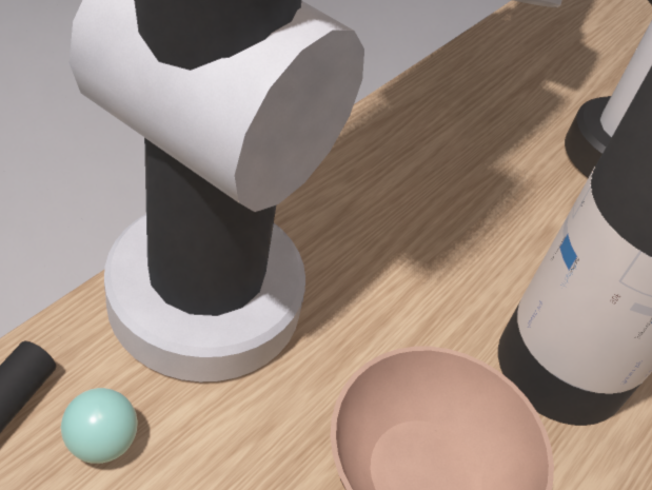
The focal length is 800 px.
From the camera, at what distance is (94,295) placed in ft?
1.679

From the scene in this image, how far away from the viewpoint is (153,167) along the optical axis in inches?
15.83

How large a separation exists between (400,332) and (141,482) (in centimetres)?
19.0

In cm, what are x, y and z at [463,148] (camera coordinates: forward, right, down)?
(66.2, 11.4, -8.0)

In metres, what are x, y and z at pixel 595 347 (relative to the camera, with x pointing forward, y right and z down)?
(0.445, 0.149, 0.057)

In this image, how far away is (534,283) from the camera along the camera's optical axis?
48.0cm

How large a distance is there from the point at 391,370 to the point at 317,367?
0.053m

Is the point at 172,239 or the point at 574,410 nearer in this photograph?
the point at 172,239

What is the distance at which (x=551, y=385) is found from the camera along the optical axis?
1.585ft

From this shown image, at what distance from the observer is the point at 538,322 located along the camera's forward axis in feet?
1.546

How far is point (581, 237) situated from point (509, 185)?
22.3cm

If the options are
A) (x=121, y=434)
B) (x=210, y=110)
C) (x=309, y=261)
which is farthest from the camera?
(x=309, y=261)

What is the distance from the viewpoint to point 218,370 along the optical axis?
471mm

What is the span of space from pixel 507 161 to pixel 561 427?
0.241 metres

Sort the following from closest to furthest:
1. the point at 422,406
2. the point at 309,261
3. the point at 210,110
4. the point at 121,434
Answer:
the point at 210,110 < the point at 121,434 < the point at 422,406 < the point at 309,261

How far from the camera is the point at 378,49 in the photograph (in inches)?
69.89

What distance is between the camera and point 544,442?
1.459 feet

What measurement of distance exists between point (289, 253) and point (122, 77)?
19.0cm

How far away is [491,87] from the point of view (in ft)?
2.367

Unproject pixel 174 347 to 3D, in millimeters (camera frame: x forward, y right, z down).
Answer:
(457, -86, 58)

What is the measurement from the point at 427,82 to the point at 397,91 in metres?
0.033
